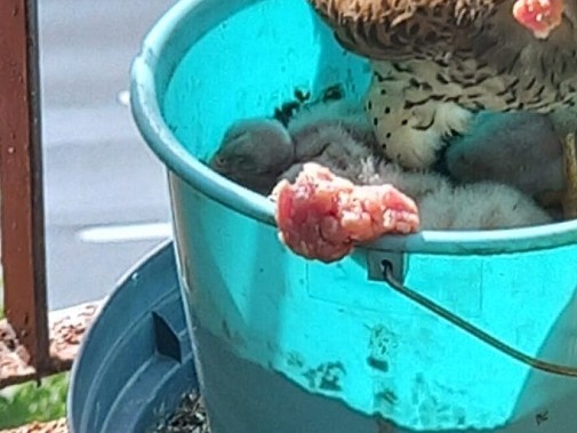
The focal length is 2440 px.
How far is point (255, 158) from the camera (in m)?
1.19
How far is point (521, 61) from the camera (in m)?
1.15
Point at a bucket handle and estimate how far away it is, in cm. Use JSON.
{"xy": [530, 360], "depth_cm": 104.6}
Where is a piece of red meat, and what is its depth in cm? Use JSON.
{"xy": [338, 213], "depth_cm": 99.9}
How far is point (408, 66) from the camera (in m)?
1.17
